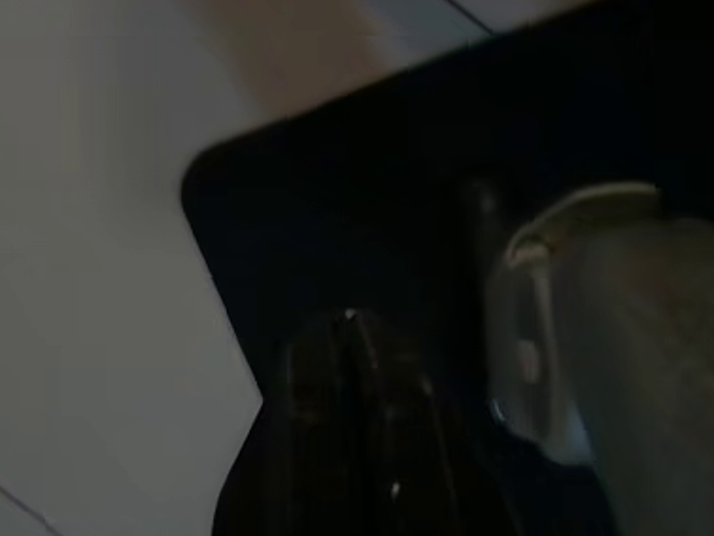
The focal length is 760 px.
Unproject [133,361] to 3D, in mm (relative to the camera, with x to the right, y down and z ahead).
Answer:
(-179, 75, 594)

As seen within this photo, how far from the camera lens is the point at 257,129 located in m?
0.566

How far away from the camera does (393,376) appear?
8.3cm

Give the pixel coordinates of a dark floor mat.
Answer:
(667, 116)

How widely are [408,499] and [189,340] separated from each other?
544mm

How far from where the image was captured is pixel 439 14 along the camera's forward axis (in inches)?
21.87

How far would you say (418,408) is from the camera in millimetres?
80

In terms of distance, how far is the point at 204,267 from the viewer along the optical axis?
1.928 feet

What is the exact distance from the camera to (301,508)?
0.225ft

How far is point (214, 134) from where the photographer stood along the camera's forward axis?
0.564 meters

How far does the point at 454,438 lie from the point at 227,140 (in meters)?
0.512

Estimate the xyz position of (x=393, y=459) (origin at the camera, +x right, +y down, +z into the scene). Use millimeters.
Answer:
(3, 18, 74)

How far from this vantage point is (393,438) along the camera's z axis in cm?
7.6

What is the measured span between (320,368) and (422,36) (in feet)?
1.673
